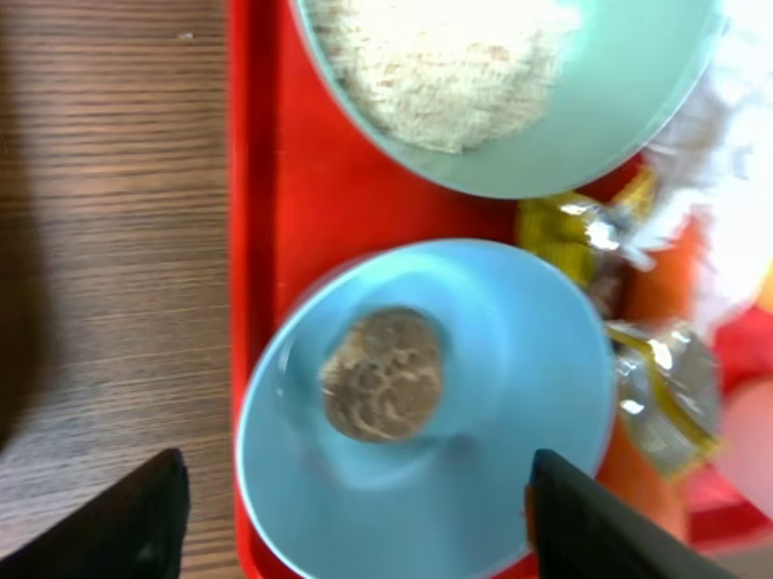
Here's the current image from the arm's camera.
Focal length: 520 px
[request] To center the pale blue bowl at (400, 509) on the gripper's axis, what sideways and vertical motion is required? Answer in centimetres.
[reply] Right by 1.5cm and down by 8.4cm
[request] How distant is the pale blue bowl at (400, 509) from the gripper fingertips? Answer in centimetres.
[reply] About 10.8cm
